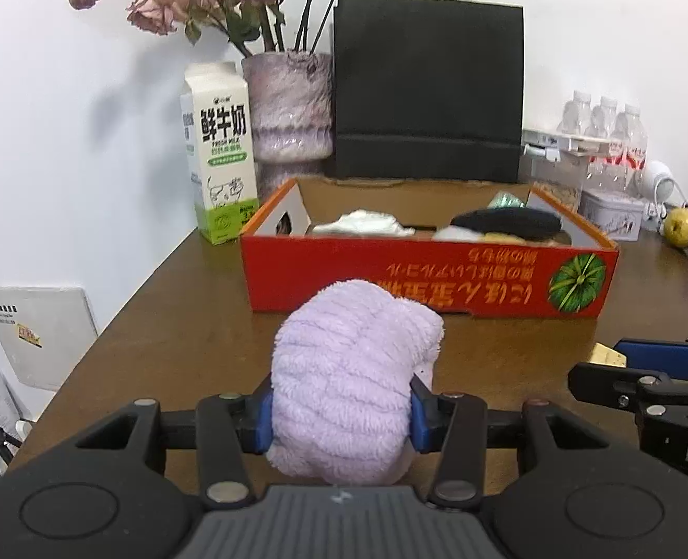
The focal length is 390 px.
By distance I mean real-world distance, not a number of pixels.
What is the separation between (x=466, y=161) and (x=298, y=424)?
46.1 centimetres

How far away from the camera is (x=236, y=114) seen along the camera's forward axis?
43.5cm

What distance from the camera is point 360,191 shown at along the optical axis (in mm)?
502

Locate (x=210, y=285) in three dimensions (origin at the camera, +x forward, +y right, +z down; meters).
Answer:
(0.382, -0.136, 0.006)

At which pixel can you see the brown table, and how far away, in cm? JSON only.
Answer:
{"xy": [163, 311], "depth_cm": 33.7}

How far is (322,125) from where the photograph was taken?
48.0cm

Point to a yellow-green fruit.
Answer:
[682, 227]

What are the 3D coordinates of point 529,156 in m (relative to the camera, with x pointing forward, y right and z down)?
(0.484, 0.259, -0.172)

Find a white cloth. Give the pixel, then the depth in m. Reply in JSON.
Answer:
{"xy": [361, 225], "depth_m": 0.349}

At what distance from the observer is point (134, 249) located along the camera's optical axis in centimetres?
67.4

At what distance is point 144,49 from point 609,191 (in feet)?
2.717

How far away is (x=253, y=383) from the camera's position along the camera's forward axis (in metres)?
0.254

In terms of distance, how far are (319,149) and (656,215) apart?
62.7 cm

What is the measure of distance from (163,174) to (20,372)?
810 mm

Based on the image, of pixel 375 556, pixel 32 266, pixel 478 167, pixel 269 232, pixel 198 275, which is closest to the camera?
pixel 375 556

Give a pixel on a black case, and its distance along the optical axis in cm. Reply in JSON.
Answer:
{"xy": [505, 222], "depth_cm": 32.8}

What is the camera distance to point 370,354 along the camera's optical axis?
127 millimetres

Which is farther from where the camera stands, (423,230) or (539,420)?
(423,230)

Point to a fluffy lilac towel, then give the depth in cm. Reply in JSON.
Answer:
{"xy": [351, 368], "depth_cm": 12.0}

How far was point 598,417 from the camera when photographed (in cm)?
20.5

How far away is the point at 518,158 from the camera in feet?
1.568

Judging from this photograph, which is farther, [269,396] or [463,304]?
[463,304]
